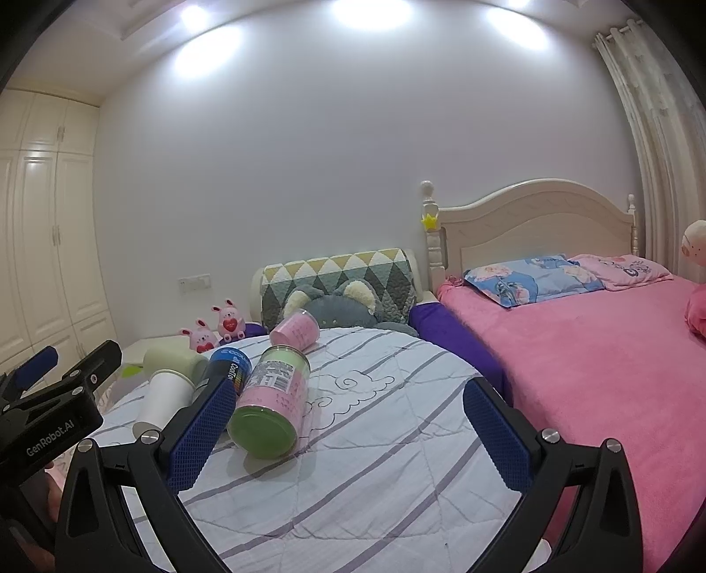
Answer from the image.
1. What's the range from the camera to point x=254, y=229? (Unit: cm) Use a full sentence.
Point x=254, y=229 has a depth from the camera of 126.9 centimetres.
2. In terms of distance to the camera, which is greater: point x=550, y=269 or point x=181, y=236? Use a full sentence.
For point x=550, y=269 versus point x=181, y=236, the deeper object is point x=181, y=236.
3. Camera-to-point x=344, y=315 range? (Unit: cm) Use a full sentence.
The camera is separated from point x=344, y=315 by 98.6 centimetres.
